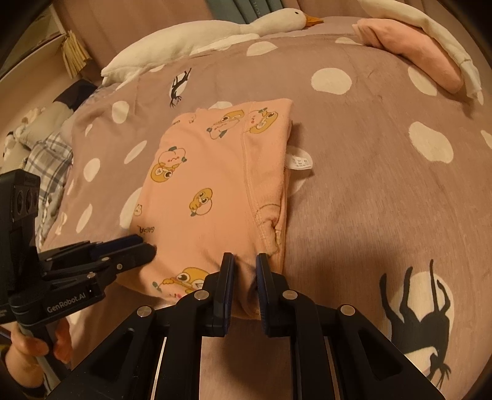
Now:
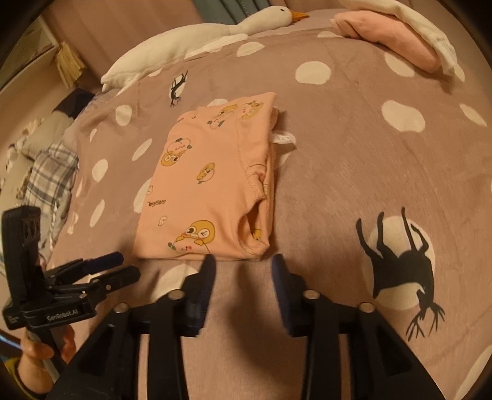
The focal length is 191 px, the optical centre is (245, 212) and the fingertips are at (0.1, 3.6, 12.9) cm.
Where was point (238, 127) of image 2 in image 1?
[245, 143]
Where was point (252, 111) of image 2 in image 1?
[264, 123]
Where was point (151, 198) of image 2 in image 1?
[140, 221]
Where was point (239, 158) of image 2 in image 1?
[246, 191]
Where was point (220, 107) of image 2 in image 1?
[222, 111]
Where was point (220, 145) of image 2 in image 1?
[220, 161]
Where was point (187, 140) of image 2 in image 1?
[182, 150]
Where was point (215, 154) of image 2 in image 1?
[213, 176]
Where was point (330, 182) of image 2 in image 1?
[354, 224]
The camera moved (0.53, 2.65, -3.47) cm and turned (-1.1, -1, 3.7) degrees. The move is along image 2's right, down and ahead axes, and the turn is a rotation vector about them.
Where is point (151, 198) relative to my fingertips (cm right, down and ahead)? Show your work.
Same point in image 1: (140, 221)
Lens distortion: too large to triangulate
Depth ≈ 21.6 cm
Right of the camera ≈ -11.8 cm
Down from the camera ≈ -1.7 cm
From the fingertips = (right, down, depth) - fingertips = (-11.8, -1.7, 21.6) - (0.1, 3.6, 12.9) = (-11.9, -5.3, 8.7) cm
Between the fingers? no
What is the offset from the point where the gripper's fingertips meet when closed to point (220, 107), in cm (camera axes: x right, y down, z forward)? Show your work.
Same point in image 1: (222, 111)
Lens distortion: too large to triangulate
Depth ≈ 24.2 cm
Right of the camera ≈ -3.7 cm
Down from the camera ≈ -15.0 cm
From the fingertips = (right, down, depth) - fingertips = (-3.7, -15.0, 24.2) - (0.1, 3.6, 12.9) = (-3.8, -18.6, 11.3) cm
Between the fingers? no
